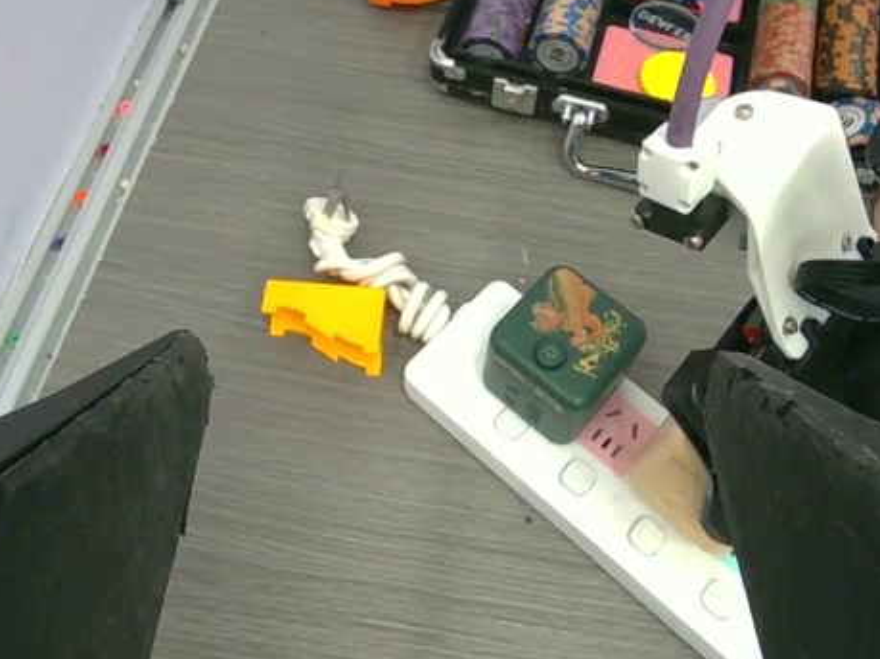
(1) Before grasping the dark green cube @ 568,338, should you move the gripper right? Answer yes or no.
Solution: yes
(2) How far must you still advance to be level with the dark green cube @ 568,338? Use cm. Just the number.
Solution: 13.4
